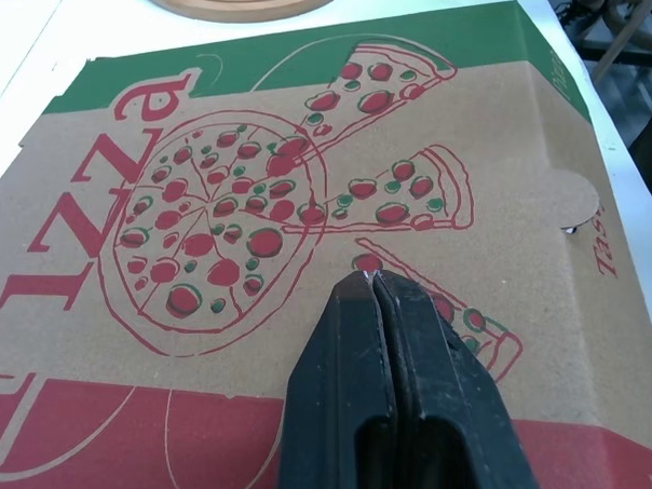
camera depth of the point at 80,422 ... 10.4 cm
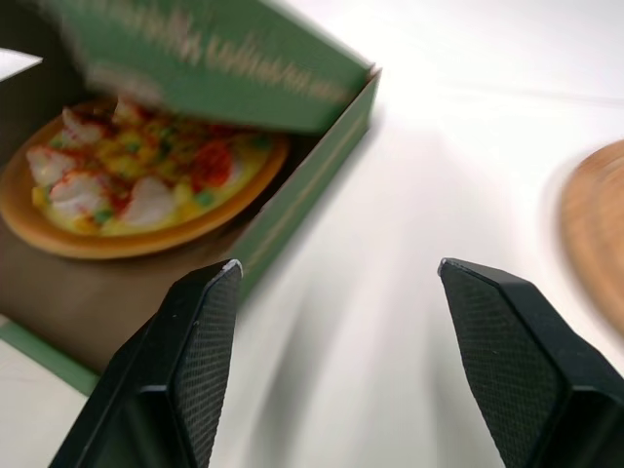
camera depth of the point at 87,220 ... 19.4 cm
